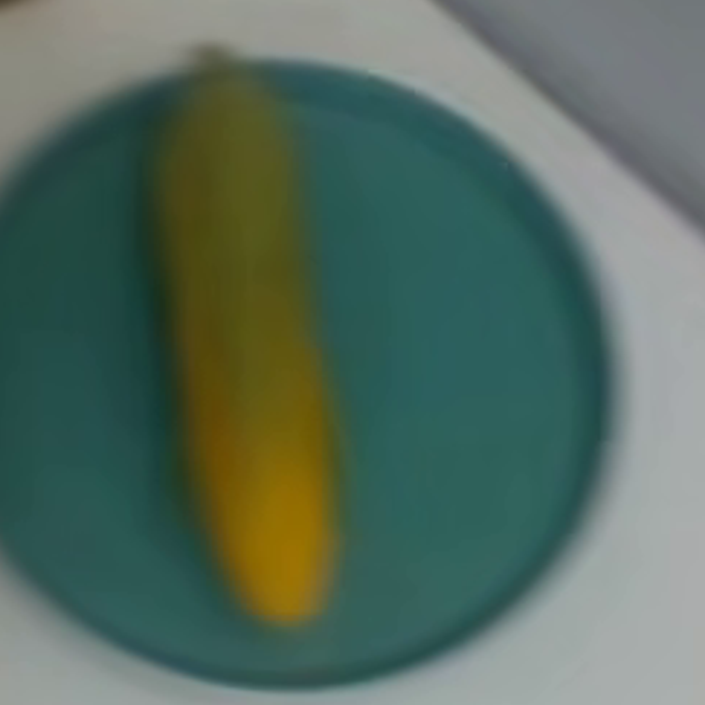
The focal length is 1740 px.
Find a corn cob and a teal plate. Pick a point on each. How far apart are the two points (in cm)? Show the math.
Corn cob: pixel (242, 372), depth ≈ 54.6 cm
Teal plate: pixel (500, 311), depth ≈ 60.6 cm
Offset in the image plane ≈ 9.1 cm
Depth offset = 60.6 − 54.6 = 6.0 cm
Straight-line distance = √(offset in the image plane² + depth offset²) = √(9.1² + 6.0²) = 10.9 cm
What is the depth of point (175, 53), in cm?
64.9
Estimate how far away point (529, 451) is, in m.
0.589
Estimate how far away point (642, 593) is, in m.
0.588
